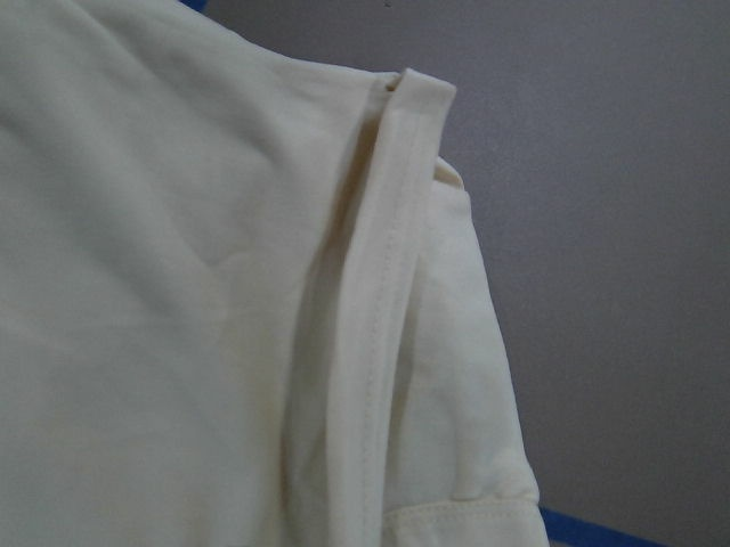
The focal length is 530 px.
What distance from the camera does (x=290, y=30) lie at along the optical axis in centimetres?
21.9

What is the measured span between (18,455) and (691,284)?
0.857ft

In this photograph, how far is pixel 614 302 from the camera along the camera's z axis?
0.222m

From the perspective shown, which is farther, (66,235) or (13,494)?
(66,235)

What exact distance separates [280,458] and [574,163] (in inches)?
6.86

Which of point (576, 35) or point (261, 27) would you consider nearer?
point (261, 27)

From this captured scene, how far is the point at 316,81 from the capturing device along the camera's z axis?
0.673ft

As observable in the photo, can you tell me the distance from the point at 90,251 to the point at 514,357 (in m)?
0.156

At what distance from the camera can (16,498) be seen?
0.147 meters

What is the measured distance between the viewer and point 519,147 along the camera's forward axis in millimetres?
230

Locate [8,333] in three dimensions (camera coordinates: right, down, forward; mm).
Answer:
(-106, 18, 156)

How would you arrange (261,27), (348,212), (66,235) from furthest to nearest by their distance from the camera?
(261,27), (348,212), (66,235)

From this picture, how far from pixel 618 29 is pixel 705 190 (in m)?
0.090

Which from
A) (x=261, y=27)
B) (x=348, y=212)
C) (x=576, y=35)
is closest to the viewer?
(x=348, y=212)

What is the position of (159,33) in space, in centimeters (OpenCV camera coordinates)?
(-7.2, -8.3, 18.2)

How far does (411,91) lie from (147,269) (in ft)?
0.392

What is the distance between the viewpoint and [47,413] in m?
0.154

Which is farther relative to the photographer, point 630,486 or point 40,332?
point 630,486

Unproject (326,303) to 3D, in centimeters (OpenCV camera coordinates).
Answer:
(-1.4, 1.1, 18.6)

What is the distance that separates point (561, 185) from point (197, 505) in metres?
0.188

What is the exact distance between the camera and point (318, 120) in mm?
203

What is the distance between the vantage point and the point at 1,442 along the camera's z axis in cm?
14.8

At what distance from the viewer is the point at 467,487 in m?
0.182
